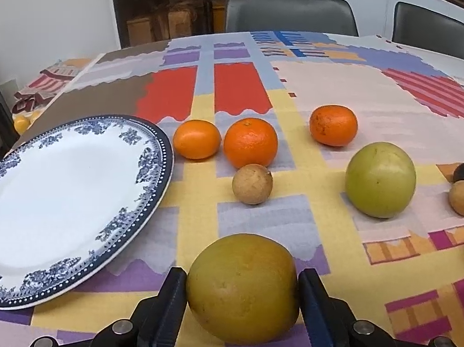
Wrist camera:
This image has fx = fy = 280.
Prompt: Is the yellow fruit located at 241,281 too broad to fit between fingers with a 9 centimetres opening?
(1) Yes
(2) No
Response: 2

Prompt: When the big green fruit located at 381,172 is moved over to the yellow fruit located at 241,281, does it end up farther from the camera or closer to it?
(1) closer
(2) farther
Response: 1

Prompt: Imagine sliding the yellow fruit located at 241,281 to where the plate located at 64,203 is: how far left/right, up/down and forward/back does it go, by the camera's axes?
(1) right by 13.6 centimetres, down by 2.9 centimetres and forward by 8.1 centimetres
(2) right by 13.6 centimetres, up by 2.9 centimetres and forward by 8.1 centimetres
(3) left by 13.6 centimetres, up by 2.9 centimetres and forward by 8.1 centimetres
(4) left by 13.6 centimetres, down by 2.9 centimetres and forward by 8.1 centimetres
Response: 3

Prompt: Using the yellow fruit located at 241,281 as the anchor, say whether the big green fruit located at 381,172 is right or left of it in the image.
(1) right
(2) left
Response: 1

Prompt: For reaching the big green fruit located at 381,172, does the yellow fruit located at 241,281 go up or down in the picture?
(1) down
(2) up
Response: 2

